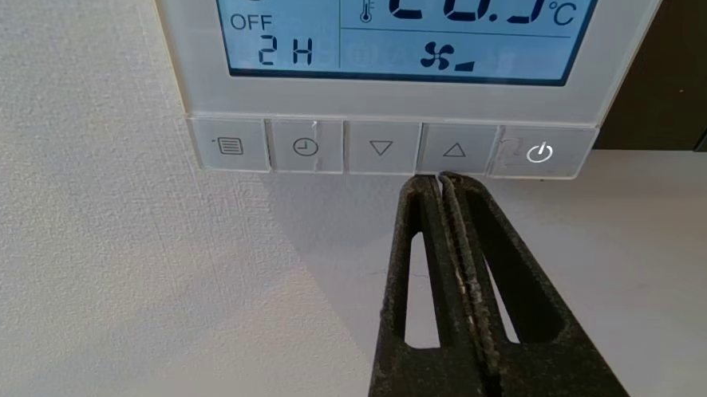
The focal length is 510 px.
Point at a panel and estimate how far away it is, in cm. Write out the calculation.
Position in the image: (406, 106)
Edges: (169, 50), (637, 50)
Size in pixels = 637 - 169 = 468 px
Physical size ~ 8.6 cm
Distance from the camera = focal length * physical size / size in pixels = 510 * 8.6 / 468 = 9.4 cm
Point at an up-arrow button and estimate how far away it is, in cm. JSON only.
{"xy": [453, 151], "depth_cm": 11.1}
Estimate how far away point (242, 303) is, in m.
0.181
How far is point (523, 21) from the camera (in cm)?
9.0
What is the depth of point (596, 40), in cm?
9.3
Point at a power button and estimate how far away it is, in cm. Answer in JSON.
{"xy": [541, 153], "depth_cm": 11.2}
